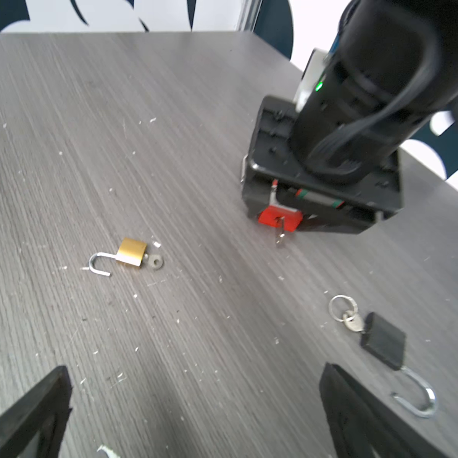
Input: Loading items starting from the right side of the image, is the black padlock at (383, 345) loaded before or after the brass padlock at (130, 252)?
Output: before
Input: If one arm comes in from the left edge of the photo and another from the right, which arm is nearer to the brass padlock at (130, 252), left or right?
Output: left
Input: Reading the picture upward from its lower edge, which comes last, the black padlock at (383, 345) or the lock at (278, 218)?
Output: the lock
Input: If the lock at (278, 218) is handed over to where the black padlock at (383, 345) sits, which way does it travel in the image, right or left?
Output: right
